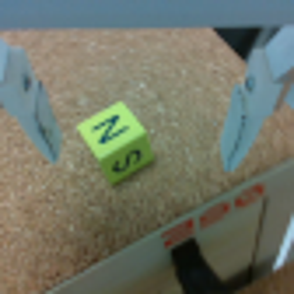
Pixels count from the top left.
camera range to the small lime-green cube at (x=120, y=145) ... 0.223 m
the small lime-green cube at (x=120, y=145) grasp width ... 0.032 m
